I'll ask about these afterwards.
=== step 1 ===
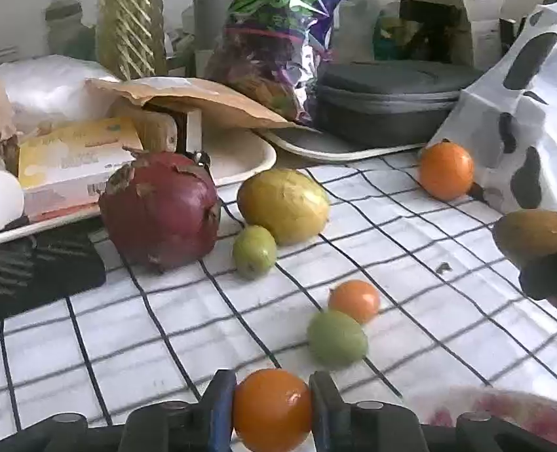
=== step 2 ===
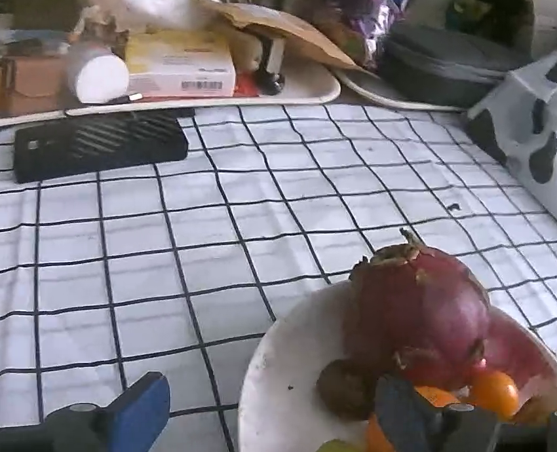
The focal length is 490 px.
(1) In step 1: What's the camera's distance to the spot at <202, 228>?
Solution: The camera is 30.2 centimeters from the spot at <202, 228>.
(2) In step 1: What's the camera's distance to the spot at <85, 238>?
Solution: 33.0 centimeters from the camera.
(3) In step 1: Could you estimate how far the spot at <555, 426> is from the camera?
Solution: I'd estimate 18.9 centimeters.
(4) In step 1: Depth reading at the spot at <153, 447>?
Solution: Around 8.1 centimeters.
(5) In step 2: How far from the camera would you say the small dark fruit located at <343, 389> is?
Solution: The small dark fruit located at <343, 389> sits about 23.0 centimeters away.
